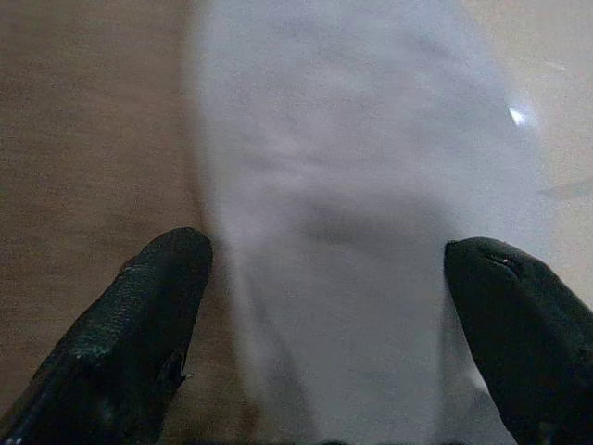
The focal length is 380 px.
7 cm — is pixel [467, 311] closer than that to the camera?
Nope
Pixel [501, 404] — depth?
The camera is 7.9 cm from pixel [501, 404].
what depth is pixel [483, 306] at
That's 8.6 cm.
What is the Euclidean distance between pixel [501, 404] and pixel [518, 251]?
approx 3.3 cm
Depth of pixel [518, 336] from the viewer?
The depth is 7.3 cm.
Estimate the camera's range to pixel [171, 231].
Somewhere near 10.1 cm.
